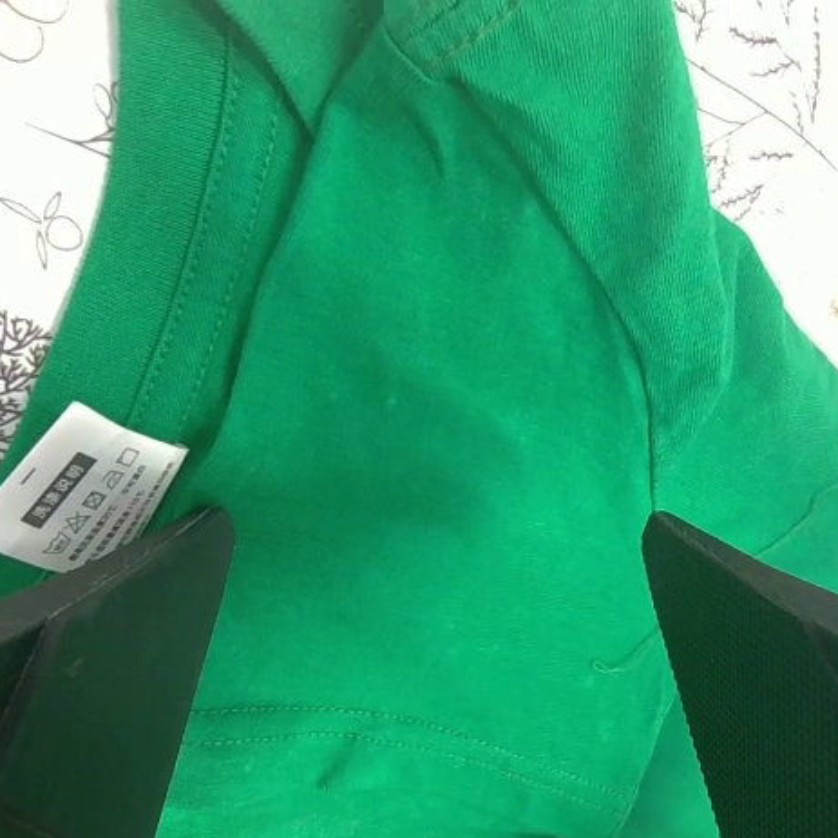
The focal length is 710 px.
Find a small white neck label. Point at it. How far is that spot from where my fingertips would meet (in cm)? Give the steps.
Where the fingertips would meet: at (429, 527), depth ~ 14.9 cm
Small white neck label: at (91, 484), depth ~ 13.1 cm
Ahead = object depth - fingertip depth = 13.1 - 14.9 = -1.8 cm
Right of the fingertips ~ -6.3 cm
Down from the fingertips ~ -1.0 cm
Straight-line distance = sqrt(ahead**2 + right**2 + down**2) = sqrt((-1.8)**2 + (-6.3)**2 + (-1.0)**2) = 6.6 cm
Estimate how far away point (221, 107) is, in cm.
12.4
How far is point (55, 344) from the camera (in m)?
0.124
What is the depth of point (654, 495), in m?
0.209
